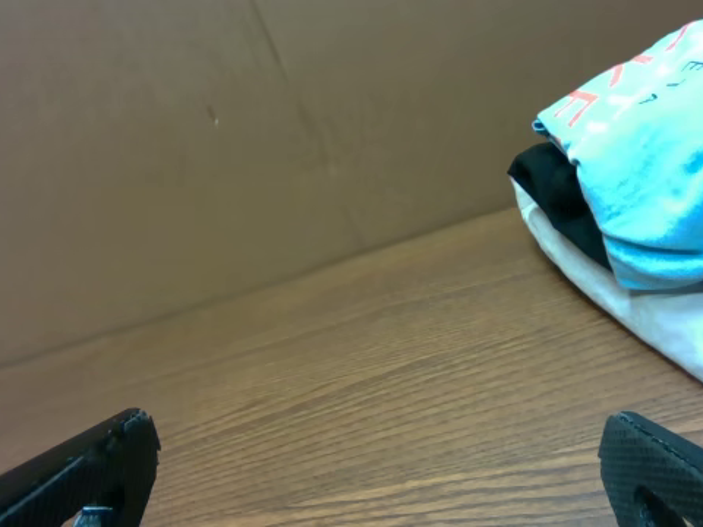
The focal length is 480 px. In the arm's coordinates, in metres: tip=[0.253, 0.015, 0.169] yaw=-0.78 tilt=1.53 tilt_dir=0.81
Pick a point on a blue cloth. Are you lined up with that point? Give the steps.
Blue cloth: at (696, 131)
Where the gripper would land, going straight down: below the picture
Gap right in the picture ≈ 0.172 m
Gap up in the picture ≈ 0.200 m
Picture right, in the arm's axes = (cos(yaw), sin(yaw)) = (cos(-0.78), sin(-0.78)) = (0.711, -0.703)
Picture up, in the arm's axes = (-sin(yaw), cos(yaw)) = (0.703, 0.711)
Move = gap right × picture right + gap up × picture up = 0.172 × (0.711, -0.703) + 0.200 × (0.703, 0.711) = (0.263, 0.021) m
New position = tip + move = (0.253, 0.015) + (0.263, 0.021) = (0.516, 0.036) m
Length of the move = √(0.263² + 0.021²) = 0.264 m
Lined up (within 0.02 m)? 0.264 ≥ 0.02, so no
